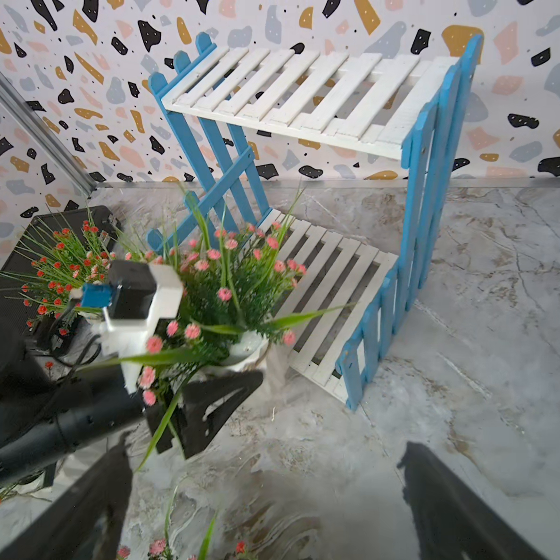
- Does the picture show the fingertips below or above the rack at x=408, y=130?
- below
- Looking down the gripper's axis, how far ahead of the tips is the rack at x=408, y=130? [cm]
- approximately 17.6 centimetres
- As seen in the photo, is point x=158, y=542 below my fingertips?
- yes
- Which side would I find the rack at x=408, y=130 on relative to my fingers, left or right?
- right
